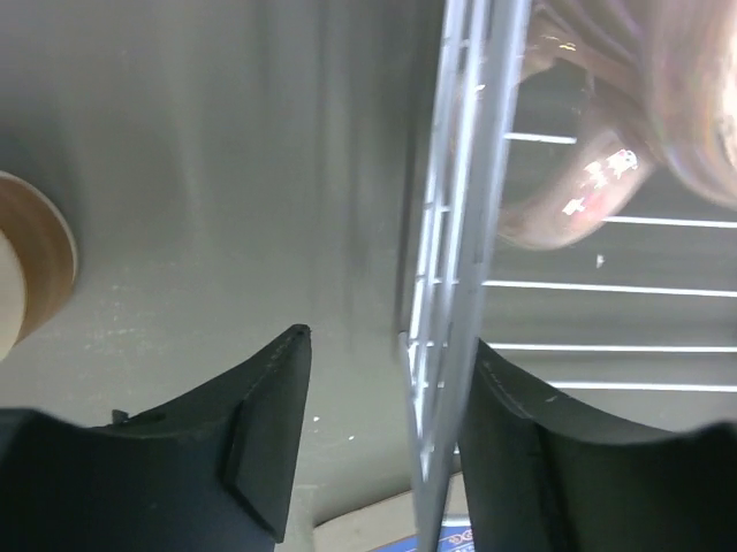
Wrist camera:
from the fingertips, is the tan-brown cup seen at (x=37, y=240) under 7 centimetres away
no
